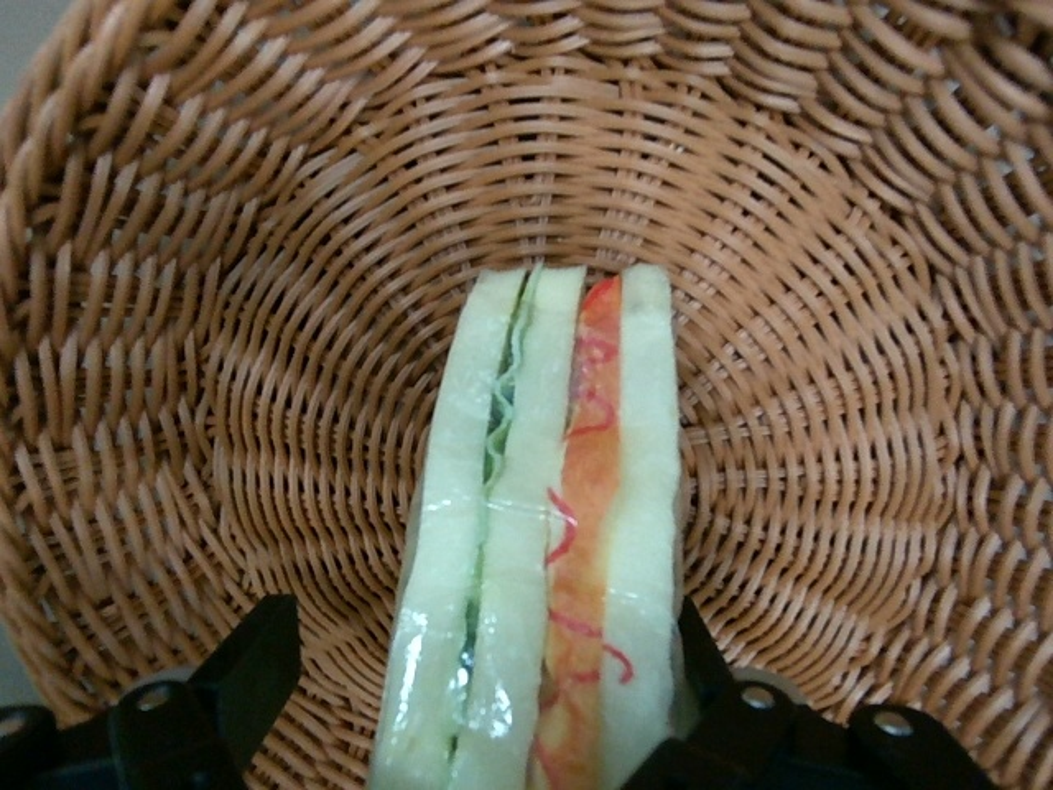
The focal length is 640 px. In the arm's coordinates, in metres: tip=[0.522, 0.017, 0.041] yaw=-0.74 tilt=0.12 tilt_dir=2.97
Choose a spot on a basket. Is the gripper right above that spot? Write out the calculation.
Basket: at (247, 328)
Where the gripper would land: (483, 607)
Offset right in the image ≈ -0.072 m
Offset up in the image ≈ 0.068 m
Image right, in the arm's axes = (cos(yaw), sin(yaw)) = (cos(-0.74), sin(-0.74)) = (0.738, -0.674)
Image up, in the arm's axes = (-sin(yaw), cos(yaw)) = (0.674, 0.738)
Move = offset right · image right + offset up · image up = -0.072 · (0.738, -0.674) + 0.068 · (0.674, 0.738) = (-0.007, 0.099) m
New position = tip + move = (0.522, 0.017) + (-0.007, 0.099) = (0.515, 0.116) m
Distance to move = √((-0.007)² + 0.099²) = 0.099 m
Lined up (within 0.02 m)? 0.099 ≥ 0.02, so no
